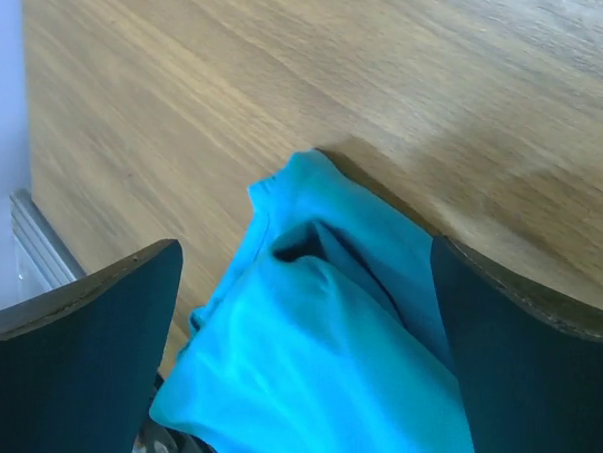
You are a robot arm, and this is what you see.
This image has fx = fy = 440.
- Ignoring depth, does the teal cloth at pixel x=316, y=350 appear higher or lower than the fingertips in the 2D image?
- The teal cloth at pixel x=316, y=350 is lower in the 2D image.
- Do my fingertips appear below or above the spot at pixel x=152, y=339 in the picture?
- In the picture, the fingertips are above the spot at pixel x=152, y=339.
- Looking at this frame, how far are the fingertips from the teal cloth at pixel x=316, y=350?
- Estimated at 0.050 m.
